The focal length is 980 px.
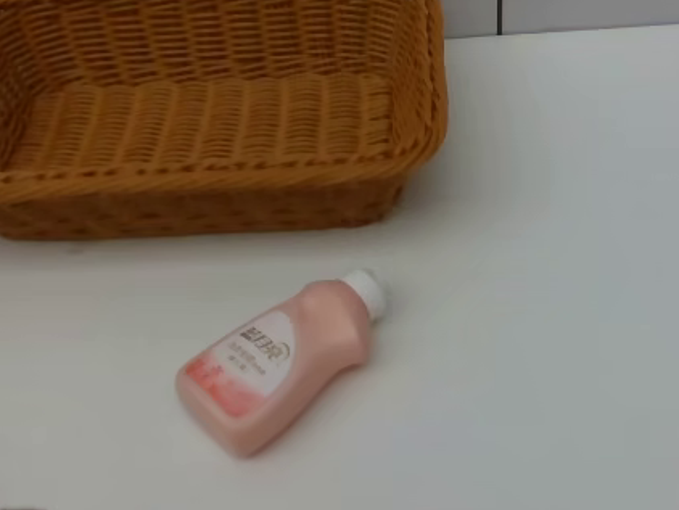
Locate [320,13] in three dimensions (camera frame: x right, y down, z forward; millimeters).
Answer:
(-12, -156, 646)

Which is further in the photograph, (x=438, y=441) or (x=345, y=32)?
(x=345, y=32)

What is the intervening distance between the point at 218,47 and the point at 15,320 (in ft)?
0.757

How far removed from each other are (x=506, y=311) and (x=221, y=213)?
163 millimetres

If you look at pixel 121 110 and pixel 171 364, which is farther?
pixel 121 110

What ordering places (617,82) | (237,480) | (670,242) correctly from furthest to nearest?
(617,82) > (670,242) > (237,480)

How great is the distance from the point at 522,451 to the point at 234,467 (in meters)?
0.133

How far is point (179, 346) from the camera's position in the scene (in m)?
0.510

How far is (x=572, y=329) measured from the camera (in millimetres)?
493

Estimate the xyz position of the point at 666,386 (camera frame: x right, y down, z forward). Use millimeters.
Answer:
(157, 63, 461)

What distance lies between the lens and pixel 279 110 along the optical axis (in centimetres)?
64.0

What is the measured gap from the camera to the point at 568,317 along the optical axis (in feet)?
1.634

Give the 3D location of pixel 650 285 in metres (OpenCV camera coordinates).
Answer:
(0.164, 0.016, 0.508)

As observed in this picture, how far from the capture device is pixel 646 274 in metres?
0.514

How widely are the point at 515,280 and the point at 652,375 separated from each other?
0.090 meters

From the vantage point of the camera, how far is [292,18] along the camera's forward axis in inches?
25.51

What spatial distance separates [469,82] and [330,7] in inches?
4.02

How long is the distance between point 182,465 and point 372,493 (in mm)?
90

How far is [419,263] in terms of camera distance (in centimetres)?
53.7

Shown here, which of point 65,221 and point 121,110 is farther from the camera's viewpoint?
point 121,110

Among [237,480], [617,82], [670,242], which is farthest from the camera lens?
[617,82]

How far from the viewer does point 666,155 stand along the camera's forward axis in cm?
58.1

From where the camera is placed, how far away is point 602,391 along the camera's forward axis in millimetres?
463
